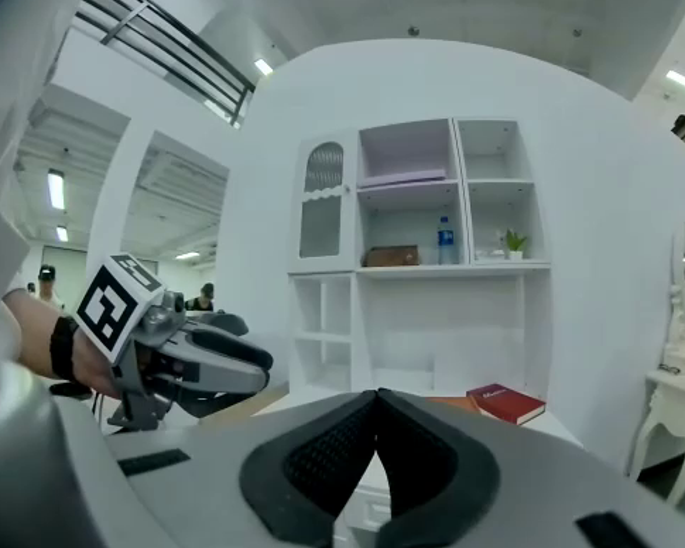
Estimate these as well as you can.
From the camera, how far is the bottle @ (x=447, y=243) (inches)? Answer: That's 30.9 inches.
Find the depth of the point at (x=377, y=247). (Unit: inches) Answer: The depth is 33.2 inches.
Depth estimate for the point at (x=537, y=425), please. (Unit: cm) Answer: Somewhere near 38.8 centimetres.
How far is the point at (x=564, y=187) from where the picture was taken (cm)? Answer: About 62.3 centimetres.
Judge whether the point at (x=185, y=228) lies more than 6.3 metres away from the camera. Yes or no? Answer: No.
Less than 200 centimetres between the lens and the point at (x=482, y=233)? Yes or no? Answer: Yes.
